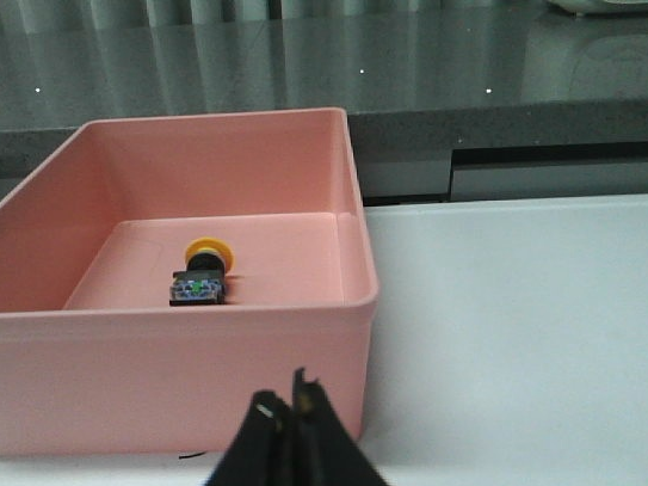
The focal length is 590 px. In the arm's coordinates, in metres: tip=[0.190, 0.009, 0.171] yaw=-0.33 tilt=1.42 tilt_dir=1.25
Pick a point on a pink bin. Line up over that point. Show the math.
Pink bin: at (42, 328)
Going straight down, the gripper lands: below the picture
Error right in the picture ≈ -0.121 m
Error up in the picture ≈ 0.144 m
Picture right, in the arm's axes = (cos(yaw), sin(yaw)) = (cos(-0.33), sin(-0.33)) = (0.946, -0.324)
Picture up, in the arm's axes = (-sin(yaw), cos(yaw)) = (0.324, 0.946)
Move = error right × picture right + error up × picture up = -0.121 × (0.946, -0.324) + 0.144 × (0.324, 0.946) = (-0.068, 0.175) m
New position = tip + move = (0.190, 0.009) + (-0.068, 0.175) = (0.122, 0.184) m
Distance to move = √((-0.068)² + 0.175²) = 0.188 m
Lined up before the move (within 0.02 m)? 0.188 ≥ 0.02, so no
